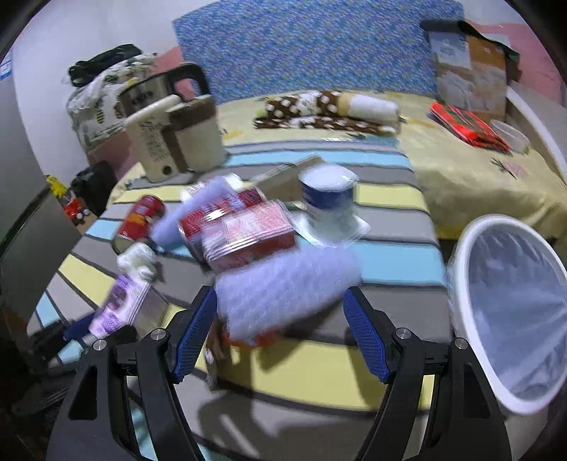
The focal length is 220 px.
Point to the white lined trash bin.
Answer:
[510,312]

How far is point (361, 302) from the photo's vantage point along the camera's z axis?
97 mm

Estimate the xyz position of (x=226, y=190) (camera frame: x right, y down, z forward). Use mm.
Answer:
(-54, -48, 223)

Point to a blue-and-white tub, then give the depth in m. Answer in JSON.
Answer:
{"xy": [330, 202], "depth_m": 0.186}

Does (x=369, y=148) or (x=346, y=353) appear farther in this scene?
(x=369, y=148)

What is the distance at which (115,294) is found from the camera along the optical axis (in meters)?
0.15

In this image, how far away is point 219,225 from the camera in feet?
0.57

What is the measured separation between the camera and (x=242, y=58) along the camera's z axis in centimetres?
104.5

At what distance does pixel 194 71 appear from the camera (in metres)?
0.32

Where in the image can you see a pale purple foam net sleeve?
(287, 287)

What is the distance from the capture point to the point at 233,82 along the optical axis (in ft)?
3.86

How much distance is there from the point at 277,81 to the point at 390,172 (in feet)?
4.05

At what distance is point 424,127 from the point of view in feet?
1.91

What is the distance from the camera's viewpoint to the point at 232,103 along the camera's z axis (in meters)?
1.21

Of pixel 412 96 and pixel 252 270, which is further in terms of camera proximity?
pixel 412 96

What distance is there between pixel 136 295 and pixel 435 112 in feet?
3.51

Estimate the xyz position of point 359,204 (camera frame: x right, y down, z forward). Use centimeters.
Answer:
(9.7, -3.7, 24.2)

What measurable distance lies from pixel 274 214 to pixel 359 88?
1.34m

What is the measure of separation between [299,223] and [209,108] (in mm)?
266
